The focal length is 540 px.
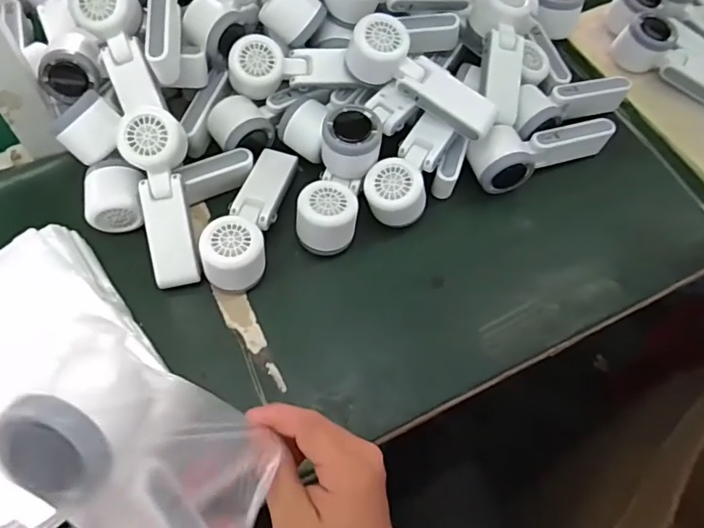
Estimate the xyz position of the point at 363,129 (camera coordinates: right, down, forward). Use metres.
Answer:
(0.010, -0.130, 0.513)

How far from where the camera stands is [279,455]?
12.85 inches

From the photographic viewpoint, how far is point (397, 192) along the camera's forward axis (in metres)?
0.52

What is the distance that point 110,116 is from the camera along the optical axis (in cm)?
50.3

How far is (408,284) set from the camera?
541 millimetres

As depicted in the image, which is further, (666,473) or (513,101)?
(666,473)

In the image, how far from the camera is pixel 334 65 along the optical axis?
56.4 centimetres

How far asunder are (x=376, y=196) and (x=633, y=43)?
1.308ft

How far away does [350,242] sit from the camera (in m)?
0.54

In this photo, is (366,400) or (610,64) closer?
(366,400)

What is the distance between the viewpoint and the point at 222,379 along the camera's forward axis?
0.49 metres

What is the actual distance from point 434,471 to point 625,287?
1.004 ft

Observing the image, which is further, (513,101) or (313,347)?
(513,101)

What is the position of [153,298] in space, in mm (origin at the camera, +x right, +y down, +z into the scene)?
(-190, 32, 517)

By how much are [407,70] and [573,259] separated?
0.844 ft

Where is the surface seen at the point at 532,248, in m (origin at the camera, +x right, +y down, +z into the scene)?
(0.187, -0.018, 0.574)

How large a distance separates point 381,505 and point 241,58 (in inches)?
16.80

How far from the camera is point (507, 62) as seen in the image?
0.57 m

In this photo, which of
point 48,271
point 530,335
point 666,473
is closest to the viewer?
point 48,271

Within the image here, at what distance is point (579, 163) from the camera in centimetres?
61.2

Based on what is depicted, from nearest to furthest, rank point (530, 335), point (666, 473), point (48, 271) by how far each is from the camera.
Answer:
point (48, 271) < point (530, 335) < point (666, 473)

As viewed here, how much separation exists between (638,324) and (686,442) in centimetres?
57.3

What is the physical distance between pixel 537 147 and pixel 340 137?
0.711ft
